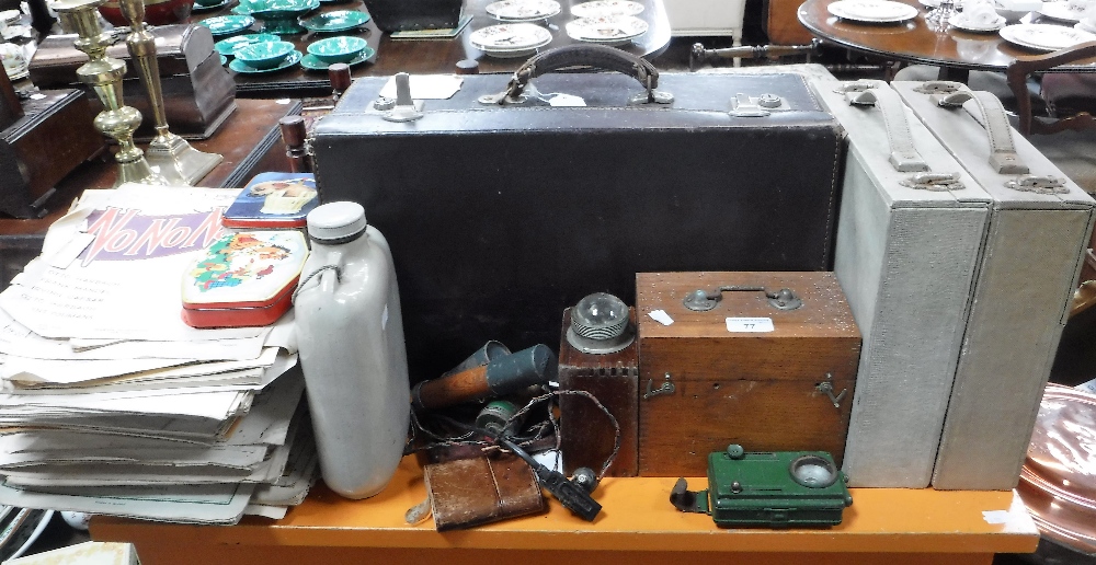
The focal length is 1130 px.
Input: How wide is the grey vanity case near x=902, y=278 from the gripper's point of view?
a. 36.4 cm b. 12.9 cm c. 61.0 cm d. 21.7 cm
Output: b.
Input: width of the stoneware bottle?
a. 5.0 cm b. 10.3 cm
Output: b.
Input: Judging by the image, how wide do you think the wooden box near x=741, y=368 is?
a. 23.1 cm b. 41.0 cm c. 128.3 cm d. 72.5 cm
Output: a.
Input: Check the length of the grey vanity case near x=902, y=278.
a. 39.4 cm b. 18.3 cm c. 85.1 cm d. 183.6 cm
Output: a.
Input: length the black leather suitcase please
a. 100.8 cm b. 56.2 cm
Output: b.
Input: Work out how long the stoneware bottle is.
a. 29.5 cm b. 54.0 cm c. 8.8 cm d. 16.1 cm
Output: a.
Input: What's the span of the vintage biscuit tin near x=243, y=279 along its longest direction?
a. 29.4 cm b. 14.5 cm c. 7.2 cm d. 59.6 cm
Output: b.
